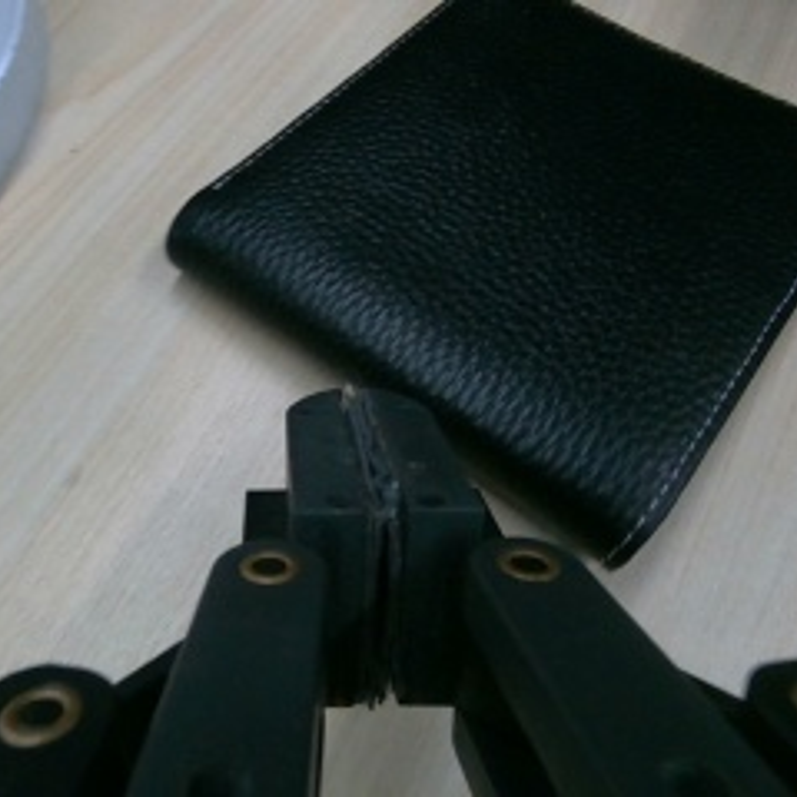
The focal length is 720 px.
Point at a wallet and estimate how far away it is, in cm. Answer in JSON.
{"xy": [536, 224], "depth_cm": 13.8}
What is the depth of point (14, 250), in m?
0.15
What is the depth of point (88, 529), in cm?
12.4
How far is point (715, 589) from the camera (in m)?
0.12
